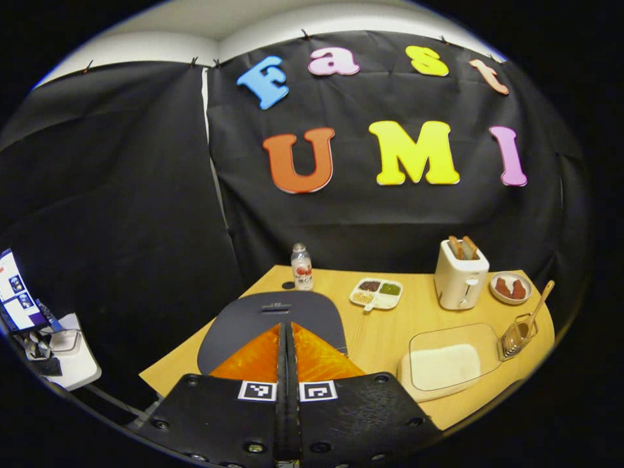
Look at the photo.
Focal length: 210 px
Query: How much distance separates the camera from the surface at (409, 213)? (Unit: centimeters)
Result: 68 cm
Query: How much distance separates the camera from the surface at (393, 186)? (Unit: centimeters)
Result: 68 cm
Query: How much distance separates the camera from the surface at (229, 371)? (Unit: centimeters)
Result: 8 cm
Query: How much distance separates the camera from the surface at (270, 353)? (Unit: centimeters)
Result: 10 cm
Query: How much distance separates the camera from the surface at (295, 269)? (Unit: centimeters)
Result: 58 cm
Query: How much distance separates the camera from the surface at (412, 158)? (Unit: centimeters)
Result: 63 cm
